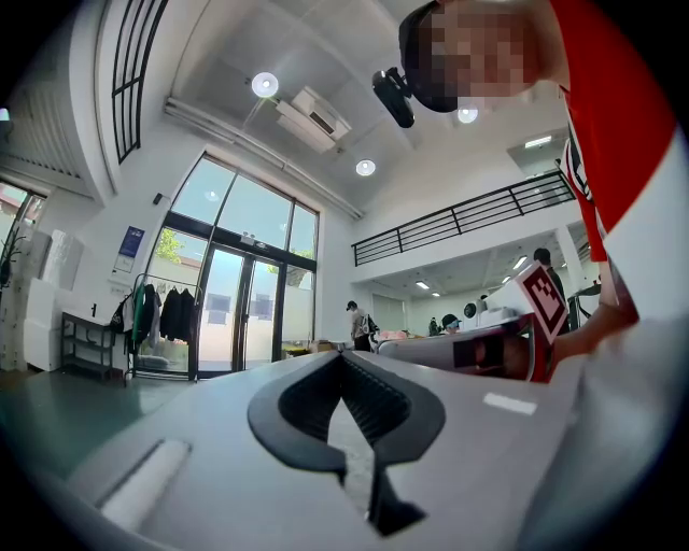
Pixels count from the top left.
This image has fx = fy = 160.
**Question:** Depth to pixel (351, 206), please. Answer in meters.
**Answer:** 4.94 m

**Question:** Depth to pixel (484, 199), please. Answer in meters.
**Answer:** 2.91 m

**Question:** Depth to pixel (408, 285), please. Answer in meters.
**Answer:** 5.91 m

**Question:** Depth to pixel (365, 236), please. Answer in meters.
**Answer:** 5.04 m

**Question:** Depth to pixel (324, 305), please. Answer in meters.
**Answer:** 3.92 m

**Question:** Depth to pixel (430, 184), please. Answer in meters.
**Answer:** 3.89 m

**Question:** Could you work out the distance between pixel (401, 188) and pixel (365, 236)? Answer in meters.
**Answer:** 1.85 m

